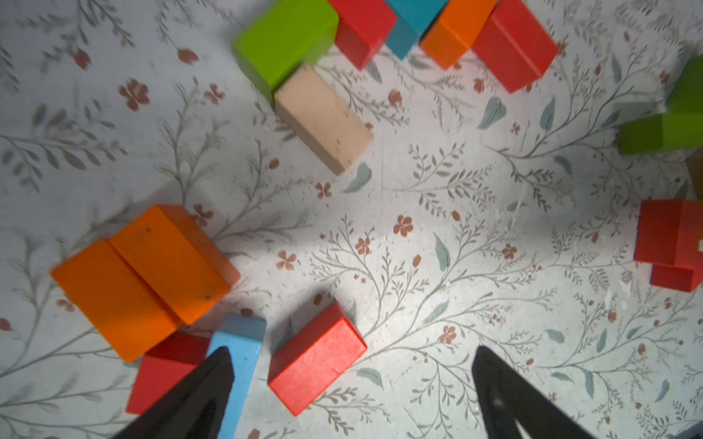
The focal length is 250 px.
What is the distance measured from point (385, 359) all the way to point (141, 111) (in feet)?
0.767

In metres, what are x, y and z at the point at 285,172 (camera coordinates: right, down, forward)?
(-0.047, -0.031, 0.174)

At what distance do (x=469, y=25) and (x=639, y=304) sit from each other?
31.8 cm

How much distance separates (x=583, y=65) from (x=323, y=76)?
248 mm

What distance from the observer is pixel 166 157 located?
0.516ft

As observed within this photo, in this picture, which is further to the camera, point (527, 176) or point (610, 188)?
point (610, 188)

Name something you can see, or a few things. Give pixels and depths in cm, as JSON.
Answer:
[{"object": "light-blue wooden block", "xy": [244, 341], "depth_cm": 14.4}]

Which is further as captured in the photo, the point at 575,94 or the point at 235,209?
the point at 575,94

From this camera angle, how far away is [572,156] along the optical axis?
23.3 centimetres

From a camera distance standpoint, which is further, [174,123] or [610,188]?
[610,188]

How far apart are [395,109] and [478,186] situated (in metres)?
0.093

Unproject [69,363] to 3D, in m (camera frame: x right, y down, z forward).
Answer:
(-0.169, 0.081, 0.147)

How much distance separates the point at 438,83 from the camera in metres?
0.199

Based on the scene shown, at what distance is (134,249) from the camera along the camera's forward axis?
12.9 centimetres

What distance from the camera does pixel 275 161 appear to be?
0.172 metres

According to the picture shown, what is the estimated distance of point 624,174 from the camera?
0.248m

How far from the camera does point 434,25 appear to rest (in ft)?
0.565

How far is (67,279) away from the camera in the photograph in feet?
0.406
